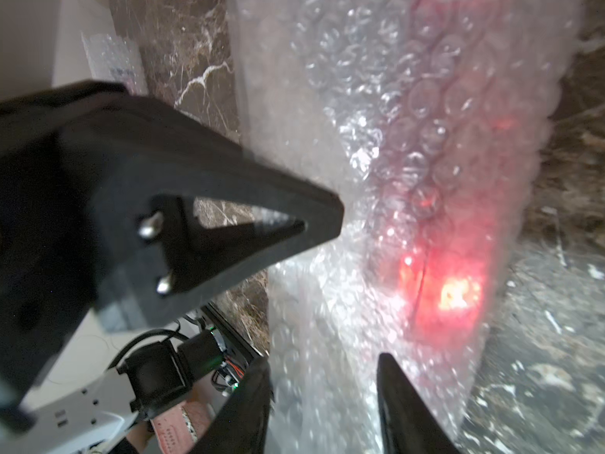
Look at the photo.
What left-right shift would put the TCP in line with the bubble wrap seen at (400, 92)? Round it.
Answer: Right by 4 centimeters.
Work out how far the bubble wrap seen at (400, 92) is from the camera's viewpoint. Round it.
Answer: Around 13 centimeters.
